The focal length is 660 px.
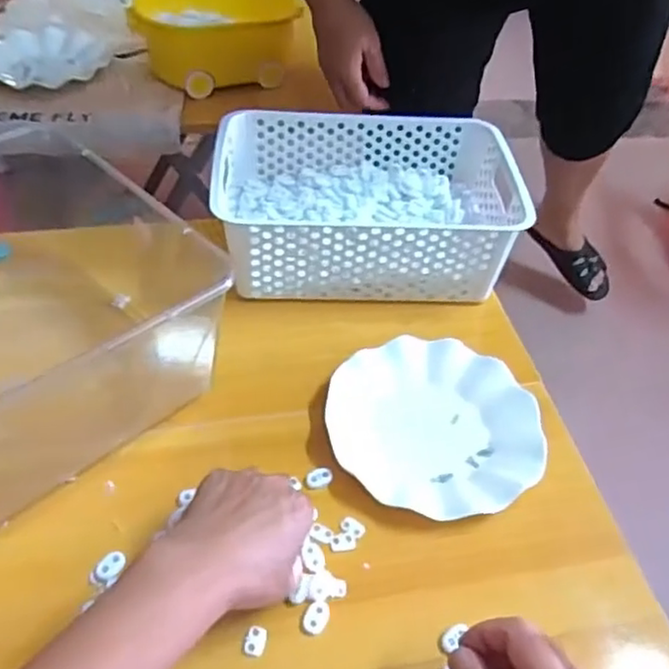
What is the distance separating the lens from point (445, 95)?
87.6cm

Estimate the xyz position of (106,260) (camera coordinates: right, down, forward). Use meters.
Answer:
(-0.241, -0.078, 0.701)

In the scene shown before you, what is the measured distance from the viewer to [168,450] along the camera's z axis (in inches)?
22.96

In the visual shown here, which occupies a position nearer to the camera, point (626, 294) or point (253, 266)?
point (253, 266)

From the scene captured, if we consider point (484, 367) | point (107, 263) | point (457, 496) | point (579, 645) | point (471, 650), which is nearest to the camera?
point (471, 650)

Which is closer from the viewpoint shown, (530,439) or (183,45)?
(530,439)

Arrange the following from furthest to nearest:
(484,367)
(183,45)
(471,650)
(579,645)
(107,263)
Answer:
1. (183,45)
2. (107,263)
3. (484,367)
4. (579,645)
5. (471,650)

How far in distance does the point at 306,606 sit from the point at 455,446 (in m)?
0.190

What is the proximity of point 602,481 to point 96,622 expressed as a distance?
1595mm

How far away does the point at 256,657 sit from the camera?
45.4 cm

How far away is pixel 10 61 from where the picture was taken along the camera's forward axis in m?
0.971

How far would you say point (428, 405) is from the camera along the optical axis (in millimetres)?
607

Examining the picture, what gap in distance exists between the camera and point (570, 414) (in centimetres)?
173.8

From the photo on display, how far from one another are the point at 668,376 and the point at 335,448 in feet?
4.458

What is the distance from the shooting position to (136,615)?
1.161 feet

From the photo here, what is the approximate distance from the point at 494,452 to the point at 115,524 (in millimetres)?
315

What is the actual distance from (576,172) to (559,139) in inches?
8.16

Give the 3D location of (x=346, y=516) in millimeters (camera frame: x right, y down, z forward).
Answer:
(10, 146, 532)

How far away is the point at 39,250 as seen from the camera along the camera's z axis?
0.710 meters

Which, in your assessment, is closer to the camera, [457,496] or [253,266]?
[457,496]

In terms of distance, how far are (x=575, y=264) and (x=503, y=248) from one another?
0.832m

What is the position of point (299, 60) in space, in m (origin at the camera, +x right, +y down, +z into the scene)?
(-0.052, -0.412, 0.997)

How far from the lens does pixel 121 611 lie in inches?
13.92
